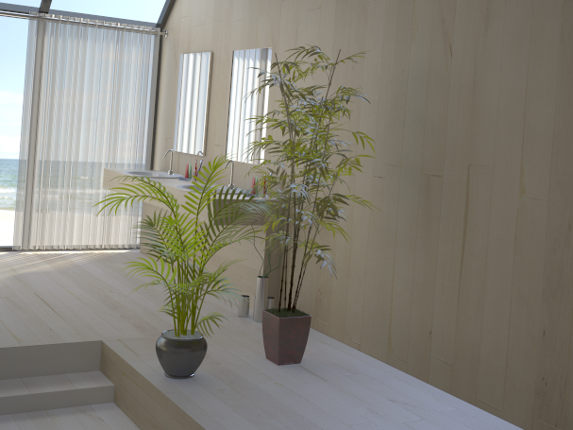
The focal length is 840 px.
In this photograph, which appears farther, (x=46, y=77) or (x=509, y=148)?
(x=46, y=77)

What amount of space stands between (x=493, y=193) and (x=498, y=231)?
0.61 feet

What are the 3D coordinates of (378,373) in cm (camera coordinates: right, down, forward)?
(50, 85, 459)

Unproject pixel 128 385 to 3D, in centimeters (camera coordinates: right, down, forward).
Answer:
(-81, 87, 448)

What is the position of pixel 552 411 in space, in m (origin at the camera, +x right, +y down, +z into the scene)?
(1.17, 0.86, 3.73)

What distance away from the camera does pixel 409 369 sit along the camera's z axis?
15.1 ft

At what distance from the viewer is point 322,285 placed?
17.7 feet

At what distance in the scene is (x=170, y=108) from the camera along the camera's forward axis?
769 centimetres

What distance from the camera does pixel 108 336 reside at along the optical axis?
497 centimetres

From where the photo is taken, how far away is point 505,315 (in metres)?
3.97

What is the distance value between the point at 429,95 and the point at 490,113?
49 cm

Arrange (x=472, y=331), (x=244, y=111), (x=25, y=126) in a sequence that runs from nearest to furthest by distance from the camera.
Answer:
(x=472, y=331)
(x=244, y=111)
(x=25, y=126)

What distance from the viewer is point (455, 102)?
4.27 metres

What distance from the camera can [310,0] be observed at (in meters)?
5.54

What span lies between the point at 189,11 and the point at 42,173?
6.32 ft

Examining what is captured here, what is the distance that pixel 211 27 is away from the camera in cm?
692

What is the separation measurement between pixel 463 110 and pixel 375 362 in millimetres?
1532

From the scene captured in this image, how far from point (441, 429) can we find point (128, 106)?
4.91 metres

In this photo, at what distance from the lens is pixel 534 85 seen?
3.79 m

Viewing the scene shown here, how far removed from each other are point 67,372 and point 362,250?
70.8 inches

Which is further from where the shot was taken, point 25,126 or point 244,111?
point 25,126

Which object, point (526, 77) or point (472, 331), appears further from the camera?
point (472, 331)

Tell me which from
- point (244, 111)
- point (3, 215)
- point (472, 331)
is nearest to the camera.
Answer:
point (472, 331)
